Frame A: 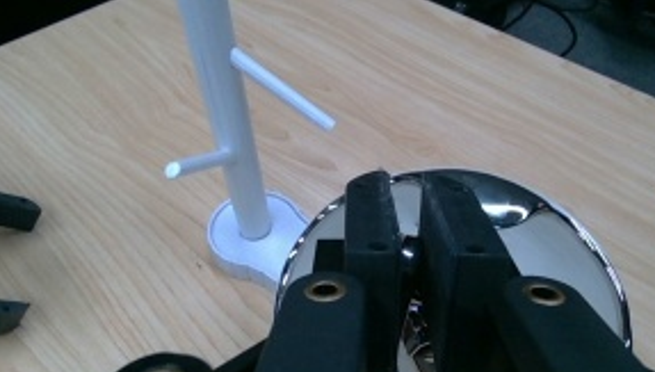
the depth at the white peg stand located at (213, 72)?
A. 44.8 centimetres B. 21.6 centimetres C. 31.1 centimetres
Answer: B
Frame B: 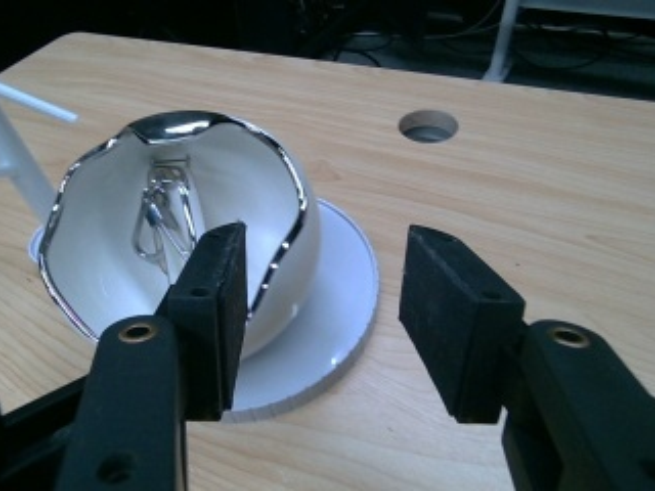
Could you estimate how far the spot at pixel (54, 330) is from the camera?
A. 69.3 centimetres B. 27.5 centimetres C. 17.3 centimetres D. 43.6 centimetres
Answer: B
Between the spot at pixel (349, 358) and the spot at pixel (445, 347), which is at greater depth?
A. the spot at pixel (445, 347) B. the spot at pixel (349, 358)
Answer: B
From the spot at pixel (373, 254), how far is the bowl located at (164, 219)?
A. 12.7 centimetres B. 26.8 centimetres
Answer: A
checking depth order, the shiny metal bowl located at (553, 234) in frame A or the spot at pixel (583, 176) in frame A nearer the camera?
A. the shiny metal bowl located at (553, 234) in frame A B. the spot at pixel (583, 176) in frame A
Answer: A
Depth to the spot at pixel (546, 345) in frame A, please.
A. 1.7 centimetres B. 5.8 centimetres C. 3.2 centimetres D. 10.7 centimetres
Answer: B
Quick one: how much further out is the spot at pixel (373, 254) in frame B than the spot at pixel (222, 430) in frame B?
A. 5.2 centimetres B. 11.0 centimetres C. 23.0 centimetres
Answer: A
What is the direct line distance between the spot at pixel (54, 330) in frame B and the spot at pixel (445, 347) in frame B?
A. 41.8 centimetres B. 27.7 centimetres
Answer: B
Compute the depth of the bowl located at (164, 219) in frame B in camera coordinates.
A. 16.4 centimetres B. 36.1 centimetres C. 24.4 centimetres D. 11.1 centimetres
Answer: C
